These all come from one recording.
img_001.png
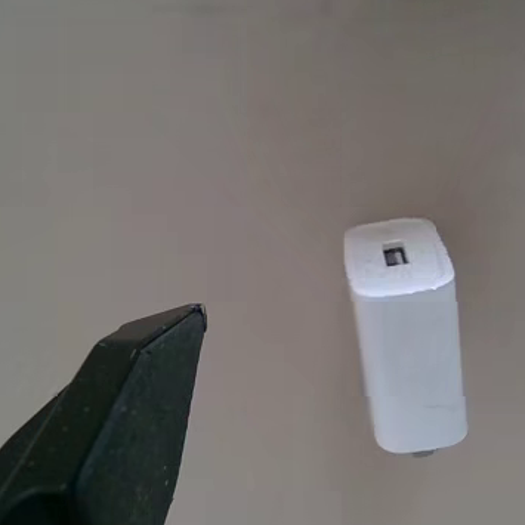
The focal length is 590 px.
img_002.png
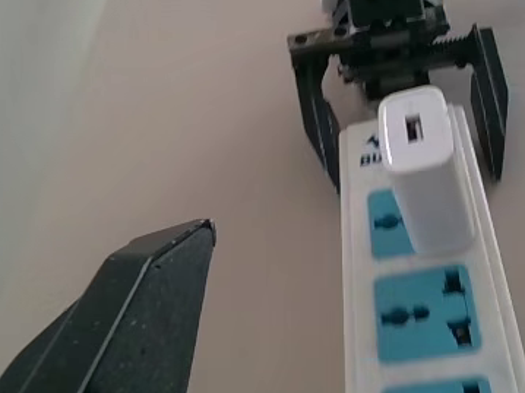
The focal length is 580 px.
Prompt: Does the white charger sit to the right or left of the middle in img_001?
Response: Right.

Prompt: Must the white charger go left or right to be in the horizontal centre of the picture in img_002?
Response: Left.

